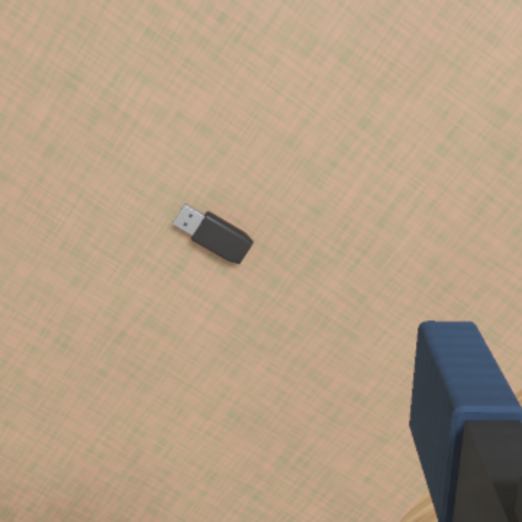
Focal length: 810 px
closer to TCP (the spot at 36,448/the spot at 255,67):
The spot at 255,67.
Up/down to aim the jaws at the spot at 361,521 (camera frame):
Down.
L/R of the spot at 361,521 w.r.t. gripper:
Right.
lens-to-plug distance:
40.9cm.
